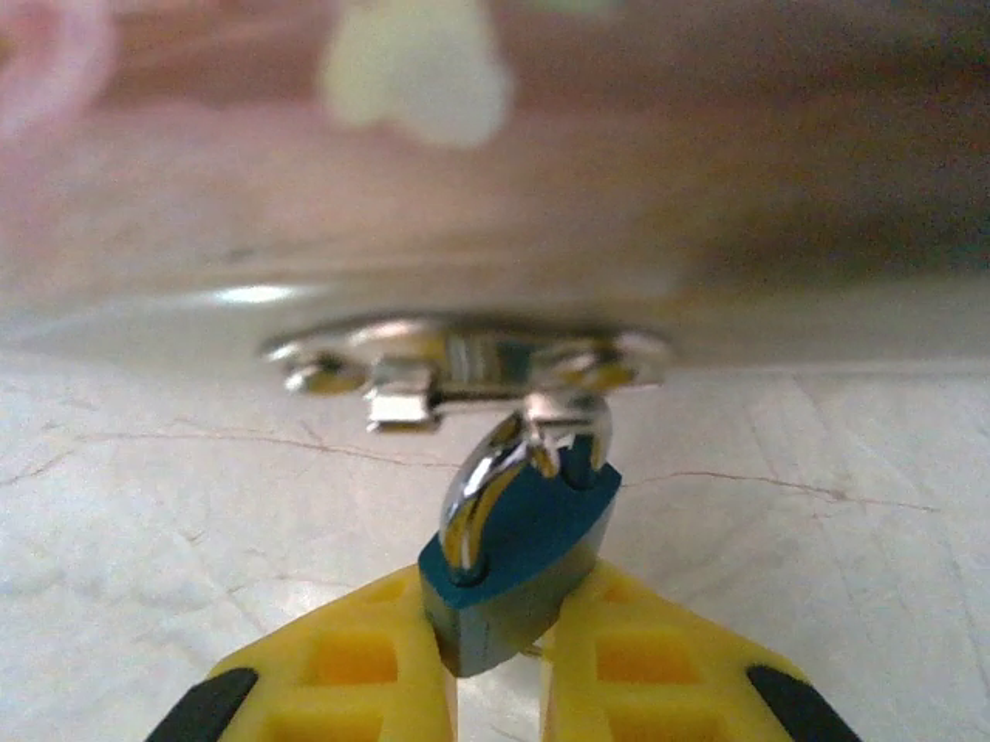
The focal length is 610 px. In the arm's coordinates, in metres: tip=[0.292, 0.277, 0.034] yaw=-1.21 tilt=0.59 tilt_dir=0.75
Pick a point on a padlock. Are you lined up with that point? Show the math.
Padlock: at (528, 509)
Going straight down, the gripper lands at: (497, 602)
Offset right in the image ≈ 0.008 m
Offset up in the image ≈ 0.016 m
Image right, in the arm's axes = (cos(yaw), sin(yaw)) = (cos(-1.21), sin(-1.21)) = (0.353, -0.936)
Image up, in the arm's axes = (-sin(yaw), cos(yaw)) = (0.936, 0.353)
Move = offset right × image right + offset up × image up = 0.008 × (0.353, -0.936) + 0.016 × (0.936, 0.353) = (0.018, -0.002) m
New position = tip + move = (0.292, 0.277) + (0.018, -0.002) = (0.310, 0.275) m
Distance to move = √(0.018² + (-0.002)²) = 0.018 m
Lined up (within 0.02 m)? 0.018 < 0.02, so yes
